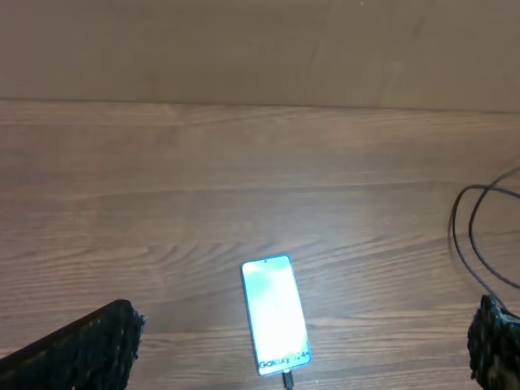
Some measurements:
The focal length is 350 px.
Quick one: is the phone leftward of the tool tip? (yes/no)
Yes.
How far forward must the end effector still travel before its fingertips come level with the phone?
Around 32.0 cm.
